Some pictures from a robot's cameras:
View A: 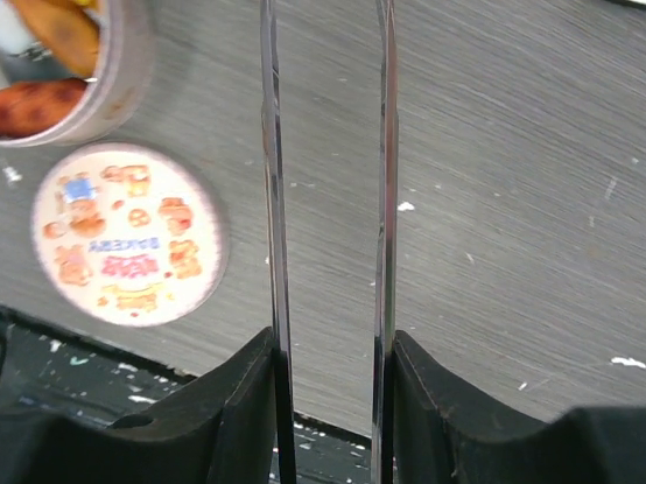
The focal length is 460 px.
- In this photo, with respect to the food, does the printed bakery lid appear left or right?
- right
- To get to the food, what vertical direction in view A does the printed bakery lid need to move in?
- up
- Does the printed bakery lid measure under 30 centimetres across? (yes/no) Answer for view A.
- yes
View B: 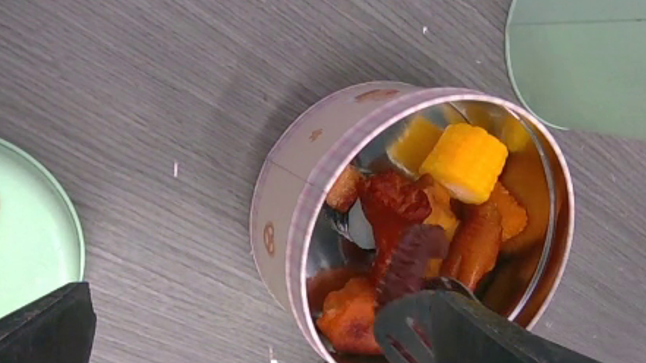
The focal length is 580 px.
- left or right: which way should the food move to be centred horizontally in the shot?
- left
